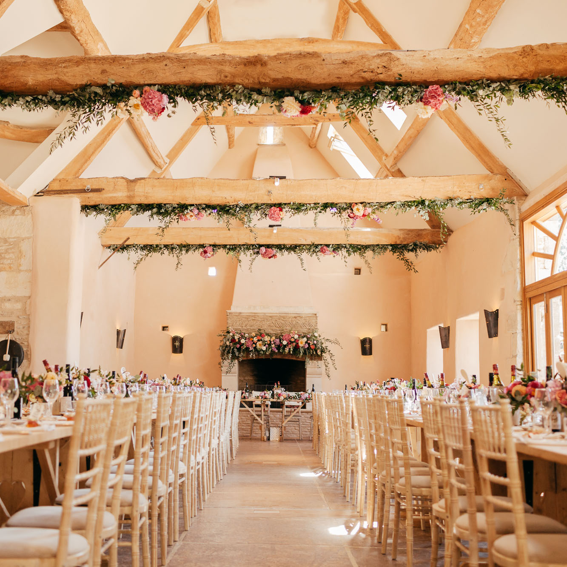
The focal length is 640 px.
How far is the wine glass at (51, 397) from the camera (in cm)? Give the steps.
Opposite edges: (51, 373), (51, 415)
True size: about 20.1 cm
Size in the image = 415 - 373 = 42 px
Depth = focal length * true size / size in the image = 640 * 20.1 / 42 = 306.3 cm
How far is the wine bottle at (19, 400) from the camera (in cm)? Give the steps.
Opposite edges: (16, 369), (18, 418)
True size: about 27.3 cm
Size in the image = sqrt((18 - 16)^2 + (418 - 369)^2) = 49 px
Depth = focal length * true size / size in the image = 640 * 27.3 / 49 = 356.6 cm
